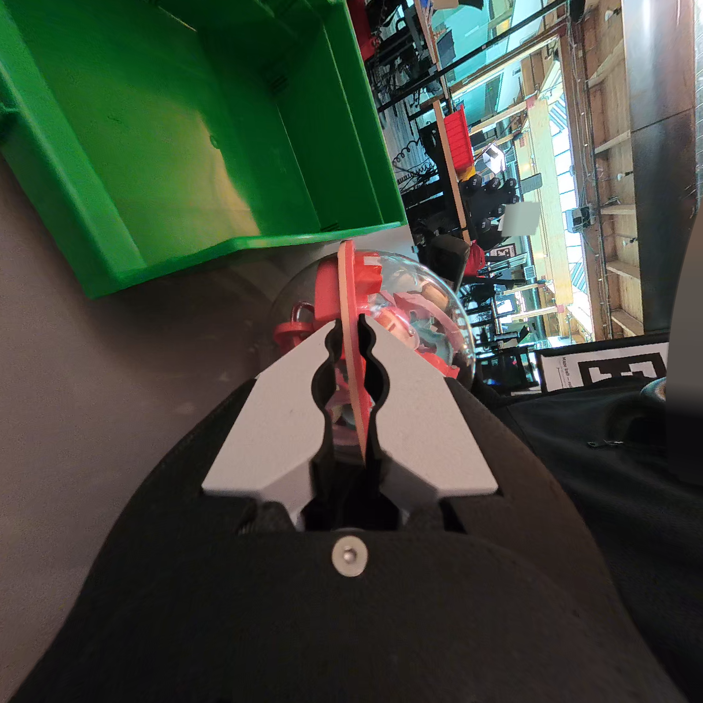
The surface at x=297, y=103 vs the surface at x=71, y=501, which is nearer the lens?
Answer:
surface at x=71, y=501
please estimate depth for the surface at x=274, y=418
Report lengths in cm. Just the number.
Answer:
8.0
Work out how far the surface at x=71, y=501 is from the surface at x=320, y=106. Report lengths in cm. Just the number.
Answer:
39.0
